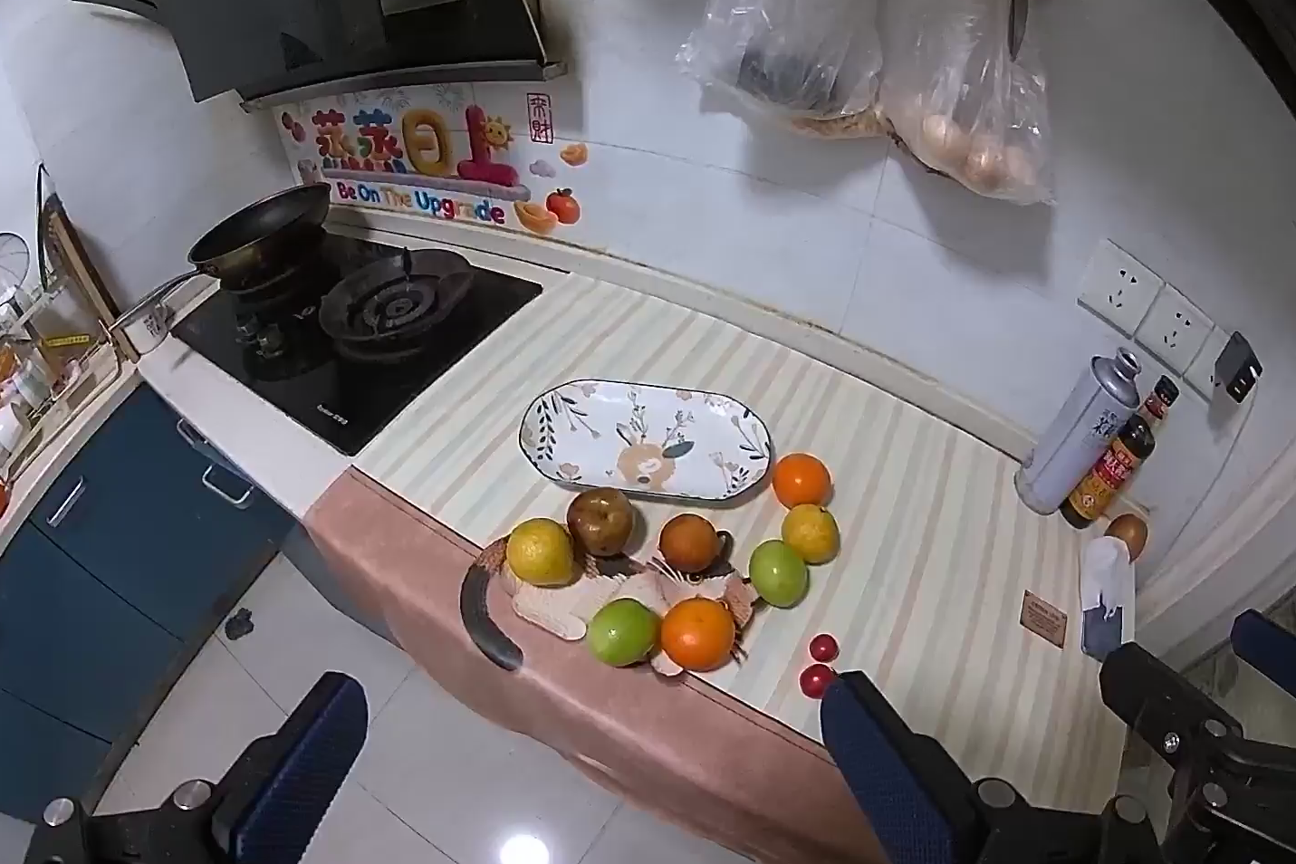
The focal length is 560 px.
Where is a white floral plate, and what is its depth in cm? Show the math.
Pixel: (641, 439)
Edge pixels: (521, 427), (769, 453)
Span in pixels = √((769 - 521)² + (453 - 427)²) = 249 px
Real span ≈ 28.0 cm
Distance = focal length · real span / span in pixels = 560 · 28.0 / 249 = 63.0 cm
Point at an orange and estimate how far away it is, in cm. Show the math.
Pixel: (696, 631)
Edge pixels: (660, 631), (735, 636)
Span in pixels = √((735 - 660)² + (636 - 631)²) = 75 px
Real span ≈ 6.6 cm
Distance = focal length · real span / span in pixels = 560 · 6.6 / 75 = 49.3 cm
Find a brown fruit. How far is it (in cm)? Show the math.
Pixel: (600, 516)
Edge pixels: (584, 492), (622, 550)
Span in pixels = √((622 - 584)² + (550 - 492)²) = 69 px
Real span ≈ 6.5 cm
Distance = focal length · real span / span in pixels = 560 · 6.5 / 69 = 52.8 cm
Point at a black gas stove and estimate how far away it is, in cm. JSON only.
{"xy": [405, 324], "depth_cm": 73.9}
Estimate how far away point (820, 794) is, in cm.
41.0
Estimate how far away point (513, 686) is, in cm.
52.0
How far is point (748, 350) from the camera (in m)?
0.72
